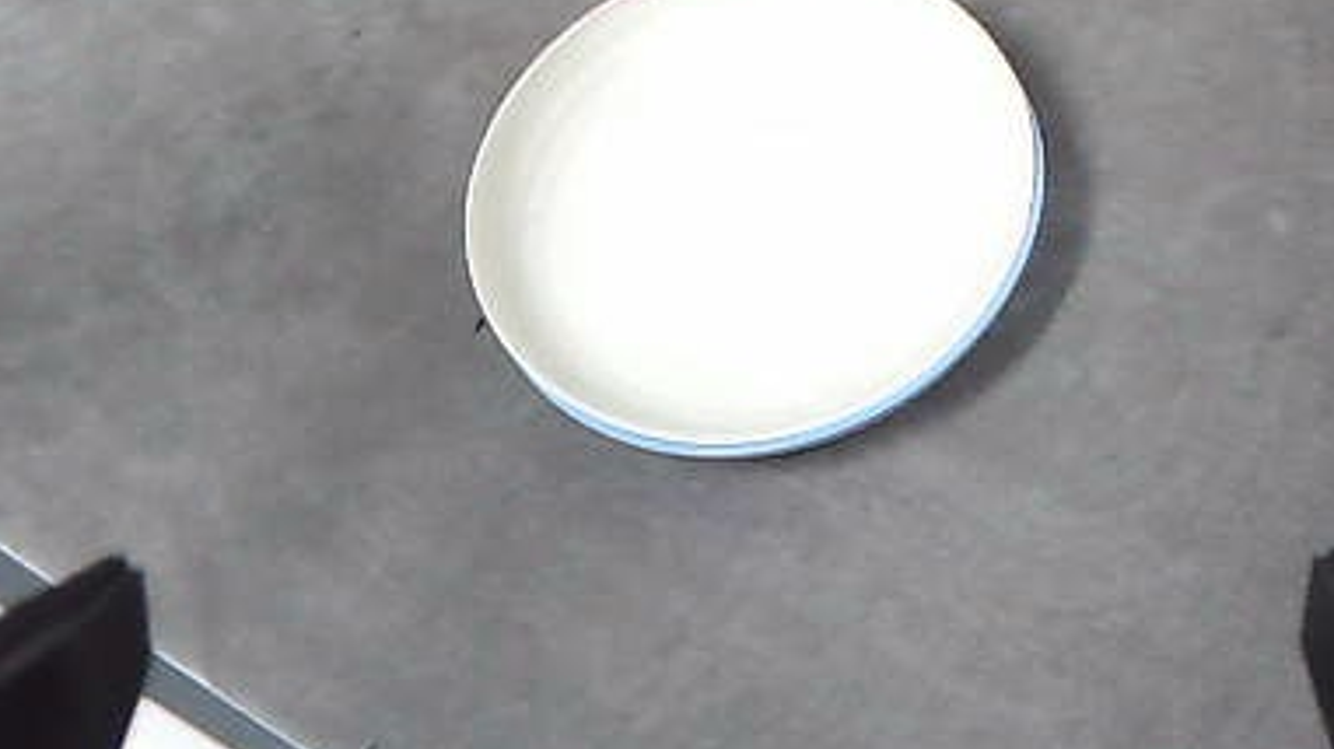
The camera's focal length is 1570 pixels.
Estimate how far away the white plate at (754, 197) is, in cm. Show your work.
Physical size ≈ 19.7 cm
Edge pixels: (494, 332), (1011, 73)
Size in the image = sqrt((1011 - 494)^2 + (332 - 73)^2) = 578 px
Distance from the camera = focal length * physical size / size in the image = 1570 * 19.7 / 578 = 53.5 cm
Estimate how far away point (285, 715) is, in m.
0.51
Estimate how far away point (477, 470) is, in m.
0.54
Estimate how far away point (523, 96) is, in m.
0.59
